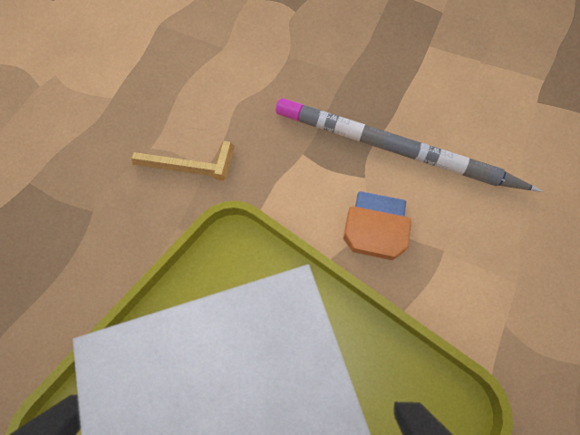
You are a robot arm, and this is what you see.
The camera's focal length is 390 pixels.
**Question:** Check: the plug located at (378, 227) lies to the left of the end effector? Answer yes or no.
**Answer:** No.

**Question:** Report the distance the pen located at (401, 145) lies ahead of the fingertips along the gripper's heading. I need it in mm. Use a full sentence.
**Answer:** The approach-axis offset between the TCP and the pen located at (401, 145) is 105 millimeters.

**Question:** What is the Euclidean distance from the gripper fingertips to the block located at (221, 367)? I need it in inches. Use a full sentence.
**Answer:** The block located at (221, 367) lies roughly 0.9 inches from the fingertips.

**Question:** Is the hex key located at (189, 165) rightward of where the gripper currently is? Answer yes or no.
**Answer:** No.

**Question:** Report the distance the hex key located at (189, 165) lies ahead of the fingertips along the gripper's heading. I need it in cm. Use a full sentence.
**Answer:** The hex key located at (189, 165) lies ahead of the gripper tips, along the gripper axis, by 10.2 centimeters.

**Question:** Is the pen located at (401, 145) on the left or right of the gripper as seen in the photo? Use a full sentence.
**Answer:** To center on the pen located at (401, 145), the arm must translate right.

